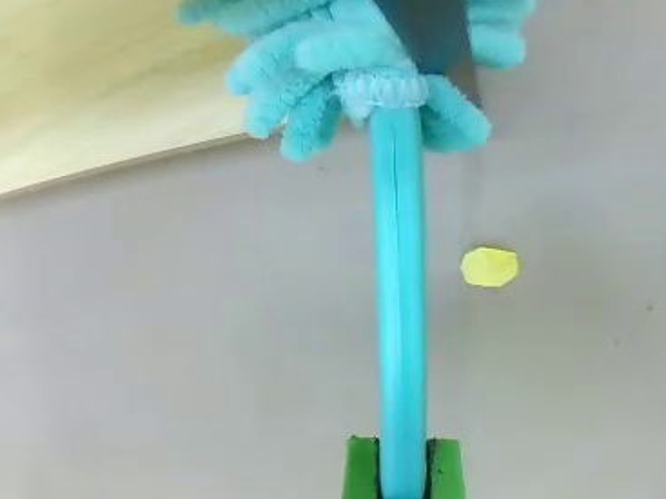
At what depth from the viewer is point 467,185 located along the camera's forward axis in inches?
13.30

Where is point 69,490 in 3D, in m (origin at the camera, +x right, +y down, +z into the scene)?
(-0.205, 0.184, 0.463)

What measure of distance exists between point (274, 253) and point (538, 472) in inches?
7.64

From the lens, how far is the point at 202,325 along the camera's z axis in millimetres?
401

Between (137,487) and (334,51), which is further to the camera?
(137,487)

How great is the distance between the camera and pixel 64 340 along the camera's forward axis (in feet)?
1.45

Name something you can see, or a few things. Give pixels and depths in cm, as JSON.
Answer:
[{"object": "teal duster", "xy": [398, 380], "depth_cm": 12.4}]

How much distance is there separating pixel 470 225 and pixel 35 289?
1.008 ft

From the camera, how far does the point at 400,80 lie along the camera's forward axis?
12.3cm

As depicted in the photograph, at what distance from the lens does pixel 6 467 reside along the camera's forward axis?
0.48 m

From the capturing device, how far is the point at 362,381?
0.37m

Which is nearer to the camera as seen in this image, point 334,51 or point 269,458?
point 334,51

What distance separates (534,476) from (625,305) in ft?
0.35

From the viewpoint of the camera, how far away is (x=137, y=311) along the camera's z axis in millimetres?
416

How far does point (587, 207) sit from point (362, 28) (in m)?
0.23

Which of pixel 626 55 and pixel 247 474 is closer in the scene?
pixel 626 55

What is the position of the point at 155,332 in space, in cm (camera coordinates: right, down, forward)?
(-11.4, 5.3, 41.3)

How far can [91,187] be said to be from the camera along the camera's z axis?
0.42 m
